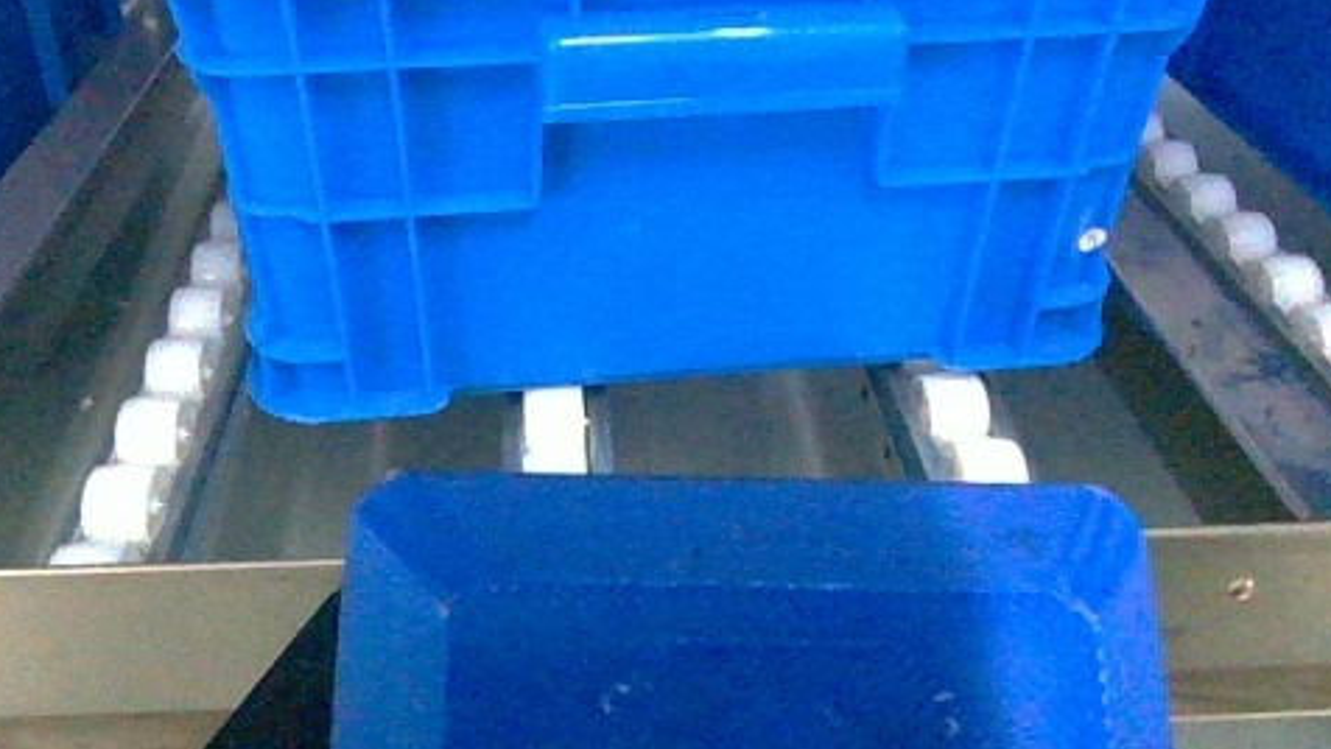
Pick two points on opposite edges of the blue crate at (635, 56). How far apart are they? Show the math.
Physical span ≈ 29.1 cm
Opposite edges: (204, 90), (1197, 12)
Apparent span = √((1197 − 204)² + (90 − 12)²) = 996 px
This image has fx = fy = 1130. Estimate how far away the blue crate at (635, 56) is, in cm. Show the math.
Depth = focal length × physical span / apparent span = 1130 × 29.1 / 996 = 33.0 cm
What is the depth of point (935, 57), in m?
0.33
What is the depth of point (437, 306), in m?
0.37
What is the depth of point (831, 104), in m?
0.32
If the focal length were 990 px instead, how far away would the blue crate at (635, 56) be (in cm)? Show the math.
Depth = focal length × physical span / apparent span = 990 × 29.1 / 996 = 28.9 cm
